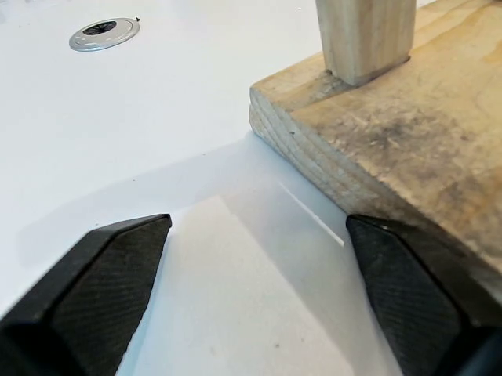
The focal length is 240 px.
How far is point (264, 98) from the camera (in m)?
0.11
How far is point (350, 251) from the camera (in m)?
0.09
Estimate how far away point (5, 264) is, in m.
0.10
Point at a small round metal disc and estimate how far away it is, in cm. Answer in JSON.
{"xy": [104, 34], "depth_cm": 20.8}
